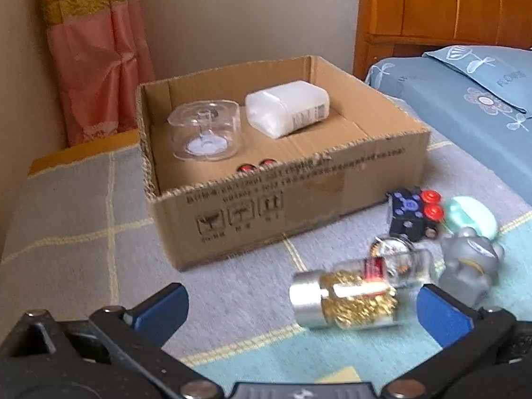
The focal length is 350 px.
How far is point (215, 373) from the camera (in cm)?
21.1
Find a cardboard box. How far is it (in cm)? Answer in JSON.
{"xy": [306, 188], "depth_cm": 28.1}
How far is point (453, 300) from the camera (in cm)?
11.3
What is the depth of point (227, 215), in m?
0.259
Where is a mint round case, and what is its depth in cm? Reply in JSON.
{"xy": [471, 217], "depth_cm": 30.3}
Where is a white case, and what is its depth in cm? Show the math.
Location: (286, 107)
Edge pixels: (247, 120), (329, 98)
Apparent size = √((329 - 247)² + (120 - 98)²) = 85 px
Physical size ≈ 10.4 cm
Depth = focal length × physical size / apparent size = 350 × 10.4 / 85 = 42.8 cm
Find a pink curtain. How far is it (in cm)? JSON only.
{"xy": [88, 14], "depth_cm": 54.7}
